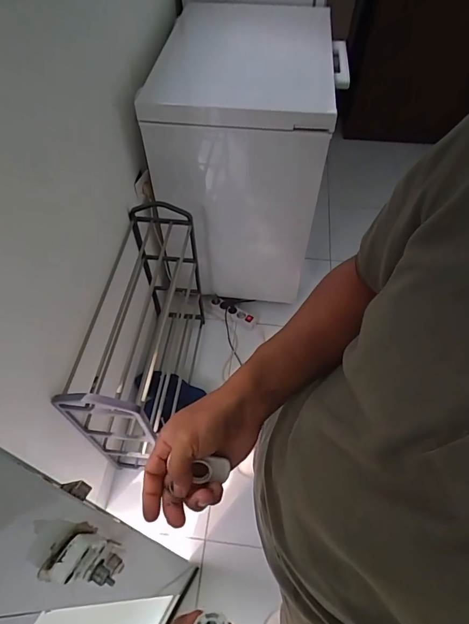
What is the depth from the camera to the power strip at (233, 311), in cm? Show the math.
Edge pixels: (210, 299), (257, 322)
Physical size across the view ≈ 22.1 cm
Apparent size = sqrt((257 - 210)^2 + (322 - 299)^2) = 52 px
Focal length ≈ 390 px
Distance from the camera = focal length * physical size / apparent size = 390 * 22.1 / 52 = 165.8 cm
